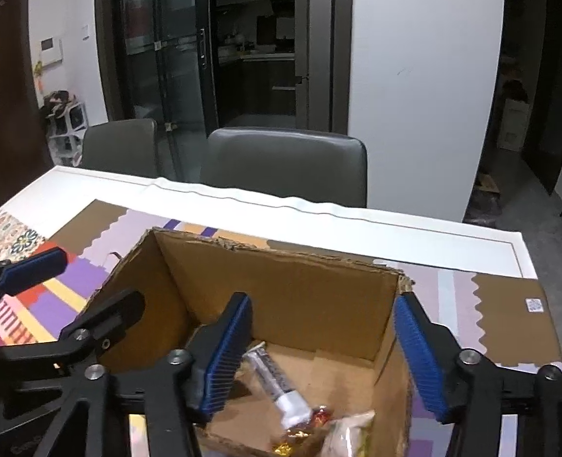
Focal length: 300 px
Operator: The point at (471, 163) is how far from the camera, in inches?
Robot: 42.4 inches
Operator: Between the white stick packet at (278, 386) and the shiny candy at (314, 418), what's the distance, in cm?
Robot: 4.8 centimetres
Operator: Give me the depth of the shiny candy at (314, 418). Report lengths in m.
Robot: 0.246 metres
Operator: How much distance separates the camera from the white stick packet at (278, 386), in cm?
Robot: 26.9 centimetres
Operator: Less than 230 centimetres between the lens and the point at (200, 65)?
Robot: Yes
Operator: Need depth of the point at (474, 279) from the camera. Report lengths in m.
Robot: 0.376 metres
